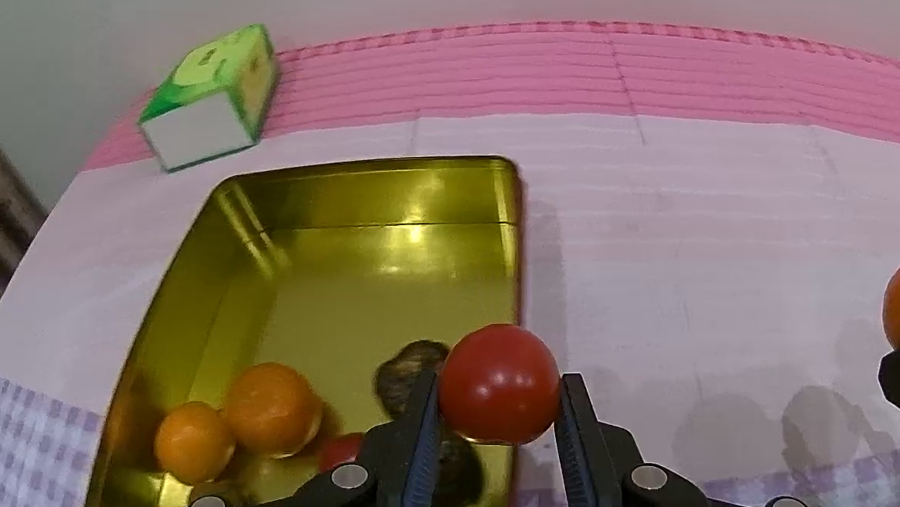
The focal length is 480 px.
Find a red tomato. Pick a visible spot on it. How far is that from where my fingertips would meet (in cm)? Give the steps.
Where the fingertips would meet: at (496, 385), depth ≈ 13.1 cm
Red tomato: at (500, 375), depth ≈ 10.3 cm
Ahead = object depth - fingertip depth = 10.3 - 13.1 = -2.8 cm
Right of the fingertips ≈ 0.1 cm
Down from the fingertips ≈ -1.0 cm
Distance = sqrt(ahead^2 + right^2 + down^2) = sqrt((-2.8)^2 + 0.1^2 + (-1.0)^2) = 3.0 cm
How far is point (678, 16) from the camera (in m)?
0.397
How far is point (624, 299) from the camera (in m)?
0.227
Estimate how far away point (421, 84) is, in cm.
36.8
